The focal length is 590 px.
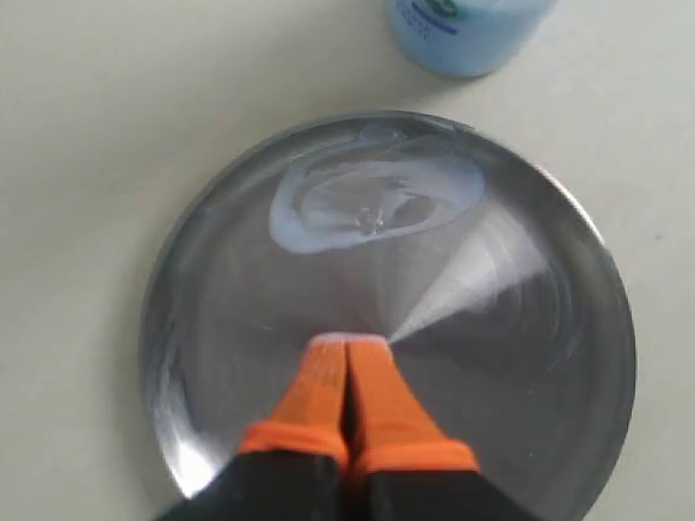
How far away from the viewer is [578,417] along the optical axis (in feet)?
1.07

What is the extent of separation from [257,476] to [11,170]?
0.34 m

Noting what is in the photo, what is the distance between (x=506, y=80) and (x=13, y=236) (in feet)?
0.97

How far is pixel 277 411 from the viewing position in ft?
0.29

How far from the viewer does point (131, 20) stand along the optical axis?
341mm

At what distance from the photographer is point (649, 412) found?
32.6 centimetres

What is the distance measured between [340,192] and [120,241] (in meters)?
0.13

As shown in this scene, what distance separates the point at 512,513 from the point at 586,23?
334mm

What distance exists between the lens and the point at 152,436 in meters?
0.33

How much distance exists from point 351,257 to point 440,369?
79 millimetres

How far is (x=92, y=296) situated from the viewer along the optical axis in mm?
337

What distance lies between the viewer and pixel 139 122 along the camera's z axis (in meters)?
0.34

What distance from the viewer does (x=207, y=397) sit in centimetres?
32.9

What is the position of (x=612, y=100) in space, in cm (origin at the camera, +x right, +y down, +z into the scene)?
(14.9, -9.0, 33.1)

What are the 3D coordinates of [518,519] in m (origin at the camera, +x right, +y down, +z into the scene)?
(0.019, 0.028, 0.066)

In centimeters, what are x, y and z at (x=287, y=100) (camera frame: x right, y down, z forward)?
(-3.5, -9.3, 33.8)

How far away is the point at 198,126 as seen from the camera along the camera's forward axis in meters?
0.34
